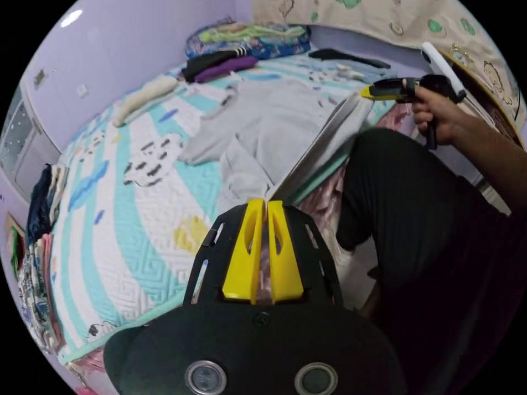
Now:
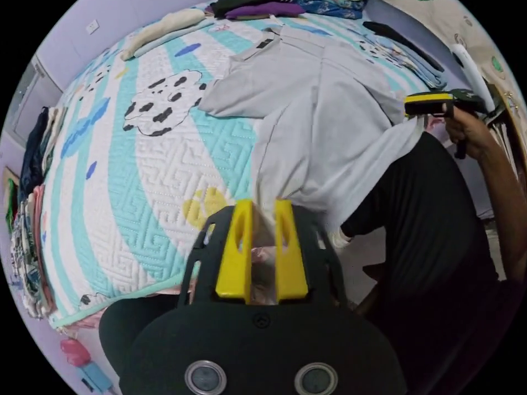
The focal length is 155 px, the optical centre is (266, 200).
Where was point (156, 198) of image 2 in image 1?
[153, 230]
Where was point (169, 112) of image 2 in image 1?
[158, 167]
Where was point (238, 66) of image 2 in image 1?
[206, 123]
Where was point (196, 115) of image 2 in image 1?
[179, 166]
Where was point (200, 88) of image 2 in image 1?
[180, 146]
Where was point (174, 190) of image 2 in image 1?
[166, 222]
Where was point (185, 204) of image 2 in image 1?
[175, 232]
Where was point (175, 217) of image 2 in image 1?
[168, 243]
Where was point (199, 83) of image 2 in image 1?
[179, 143]
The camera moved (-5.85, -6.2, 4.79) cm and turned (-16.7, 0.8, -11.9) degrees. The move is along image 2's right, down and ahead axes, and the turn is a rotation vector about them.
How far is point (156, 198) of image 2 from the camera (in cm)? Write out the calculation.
In image 1: (153, 230)
Lens distortion: too large to triangulate
Estimated depth ≈ 21.4 cm
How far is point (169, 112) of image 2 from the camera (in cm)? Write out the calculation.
In image 1: (158, 167)
Lens distortion: too large to triangulate
Estimated depth ≈ 25.4 cm
